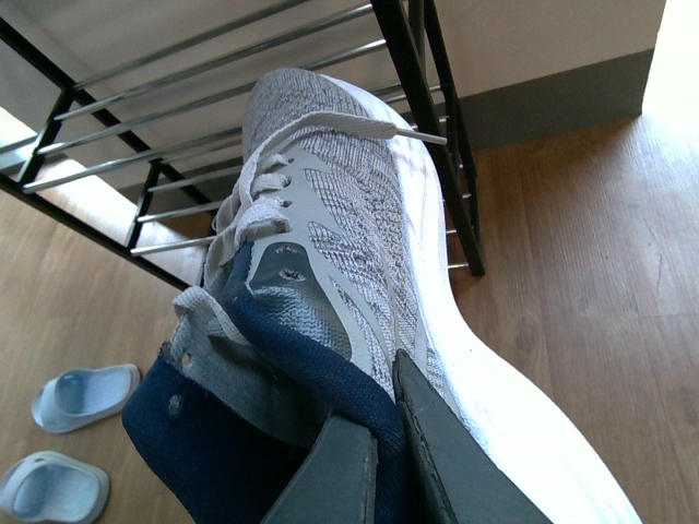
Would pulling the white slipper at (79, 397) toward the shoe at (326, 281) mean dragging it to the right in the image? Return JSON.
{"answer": "yes"}
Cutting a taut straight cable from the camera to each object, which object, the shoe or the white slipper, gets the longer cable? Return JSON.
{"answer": "the white slipper"}
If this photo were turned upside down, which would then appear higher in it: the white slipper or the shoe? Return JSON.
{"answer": "the white slipper"}
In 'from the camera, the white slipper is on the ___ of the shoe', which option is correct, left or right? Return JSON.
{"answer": "left"}
